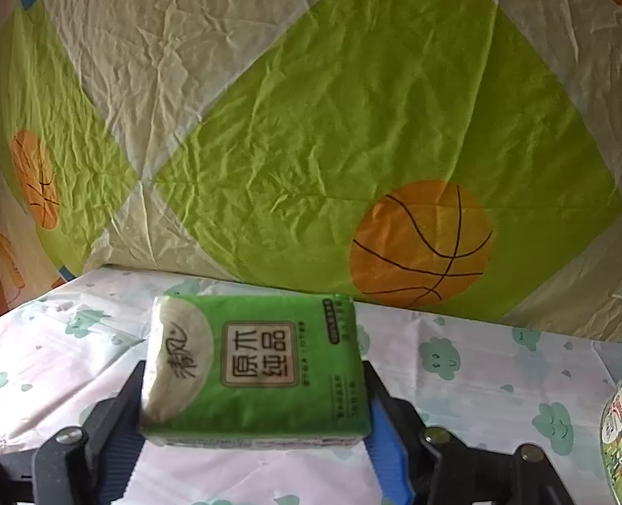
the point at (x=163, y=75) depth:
328 mm
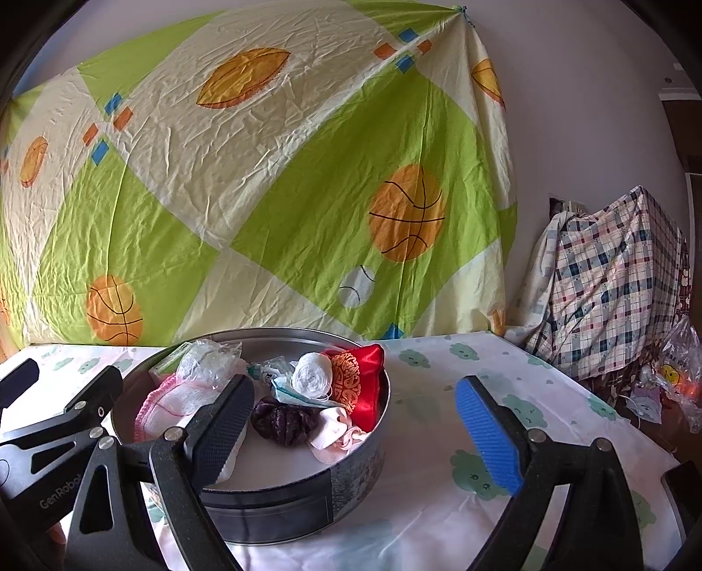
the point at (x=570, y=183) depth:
491 mm
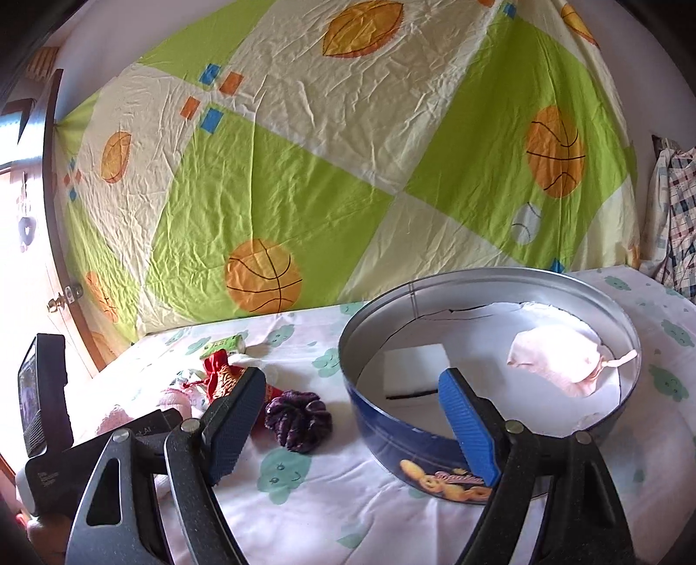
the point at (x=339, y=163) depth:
350 mm
